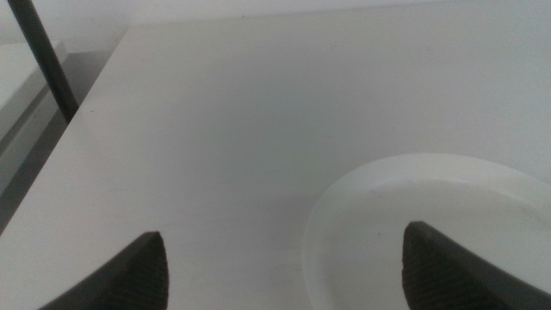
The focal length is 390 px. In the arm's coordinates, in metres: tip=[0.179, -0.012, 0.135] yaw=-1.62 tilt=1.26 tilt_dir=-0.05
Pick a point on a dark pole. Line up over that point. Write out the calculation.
Dark pole: at (39, 47)
Where the gripper would land: below the image
Error right in the image ≈ -0.223 m
Error up in the image ≈ 0.277 m
Image right, in the arm's axes = (cos(yaw), sin(yaw)) = (cos(-1.62), sin(-1.62)) = (-0.049, -0.999)
Image up, in the arm's axes = (-sin(yaw), cos(yaw)) = (0.999, -0.049)
Move = error right × image right + error up × image up = -0.223 × (-0.049, -0.999) + 0.277 × (0.999, -0.049) = (0.288, 0.209) m
Target = tip + move = (0.179, -0.012) + (0.288, 0.209) = (0.467, 0.197) m
Length of the move = √(0.288² + 0.209²) = 0.356 m
Lined up to begin with (within 0.02 m)? 0.356 ≥ 0.02, so no
